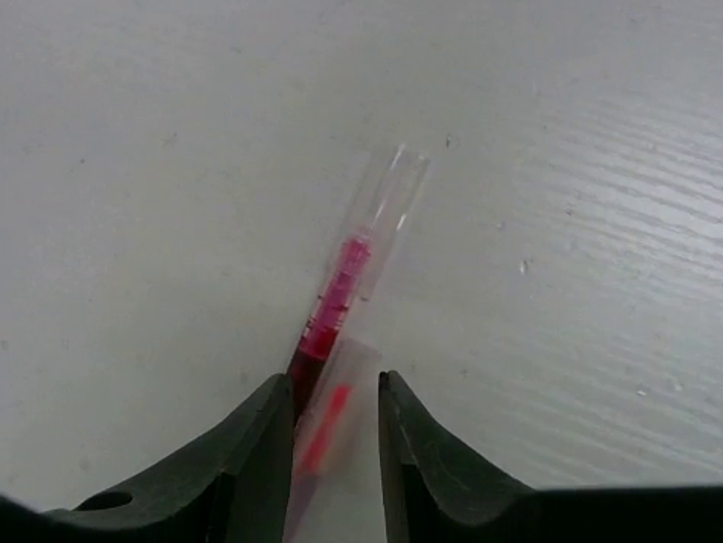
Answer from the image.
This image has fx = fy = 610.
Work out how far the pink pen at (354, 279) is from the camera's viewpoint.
Roughly 6.7 inches
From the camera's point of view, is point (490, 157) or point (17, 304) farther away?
Point (17, 304)
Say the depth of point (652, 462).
Roughly 6.1 inches
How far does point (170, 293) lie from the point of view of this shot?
Roughly 7.4 inches
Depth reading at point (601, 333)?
Roughly 6.3 inches
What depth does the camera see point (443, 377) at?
Roughly 6.6 inches
